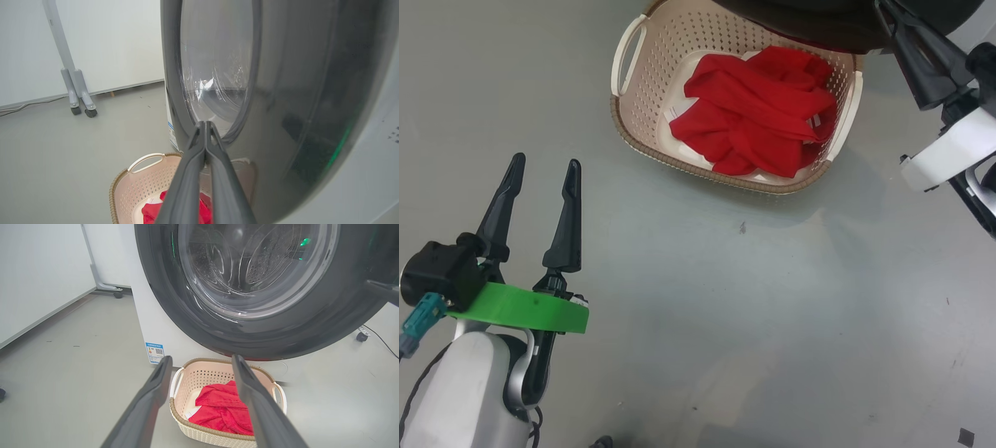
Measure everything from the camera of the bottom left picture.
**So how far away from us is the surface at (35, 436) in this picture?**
35.8 cm

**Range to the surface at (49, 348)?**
55.5 cm

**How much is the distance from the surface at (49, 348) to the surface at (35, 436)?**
31.9 cm

